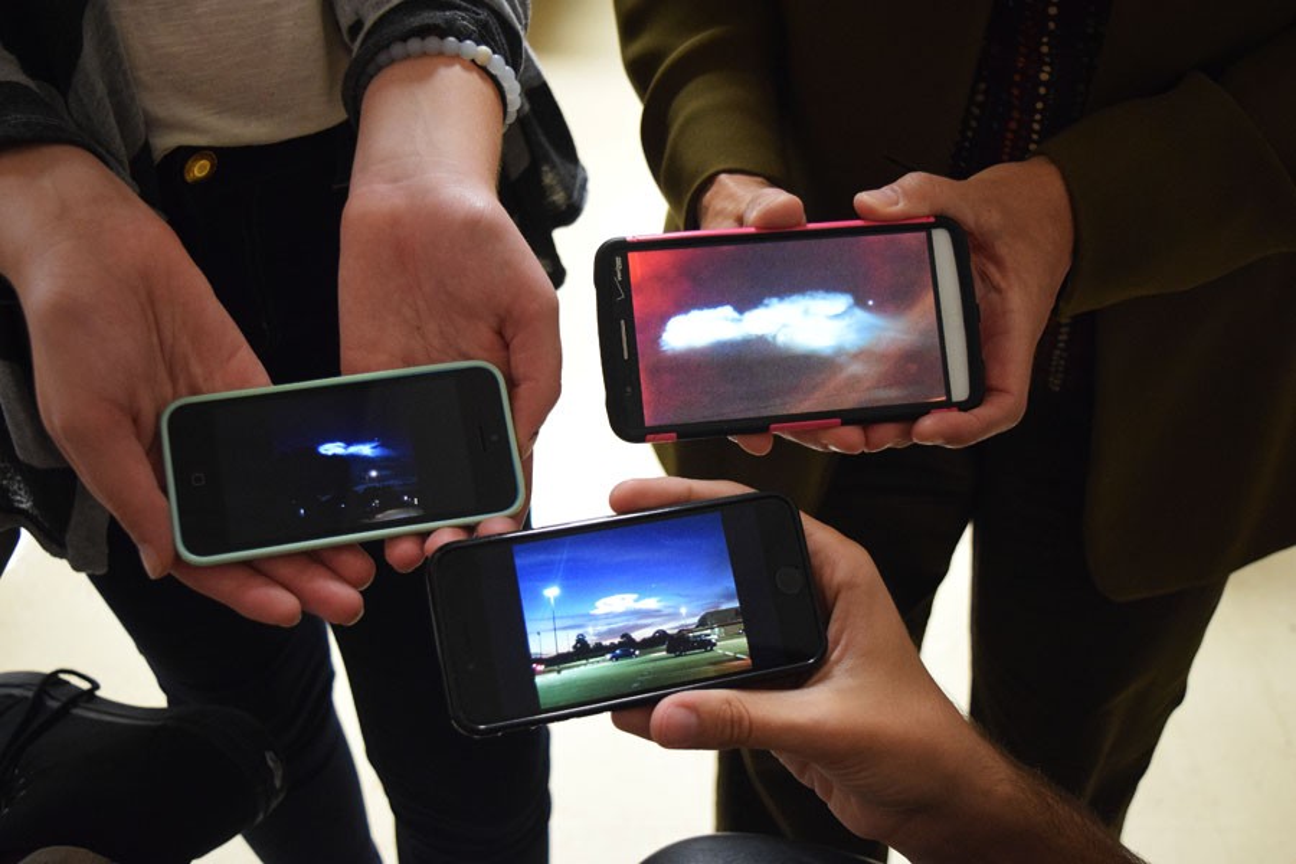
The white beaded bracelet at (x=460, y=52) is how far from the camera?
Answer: About 0.533 m from the camera.
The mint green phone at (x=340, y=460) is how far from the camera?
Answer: About 0.553 m from the camera.
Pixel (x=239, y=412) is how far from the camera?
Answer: About 0.547 m from the camera.
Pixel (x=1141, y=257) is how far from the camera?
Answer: About 0.511 m from the camera.
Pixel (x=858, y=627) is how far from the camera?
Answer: About 0.505 m from the camera.
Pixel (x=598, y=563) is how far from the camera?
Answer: About 0.535 m from the camera.
